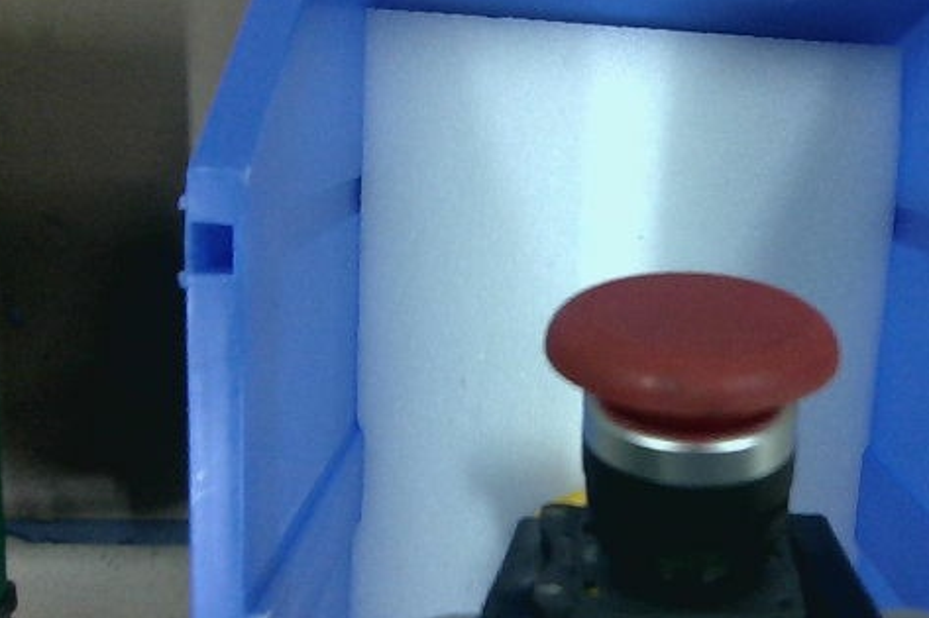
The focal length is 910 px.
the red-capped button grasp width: 40 mm
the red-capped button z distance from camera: 119 mm
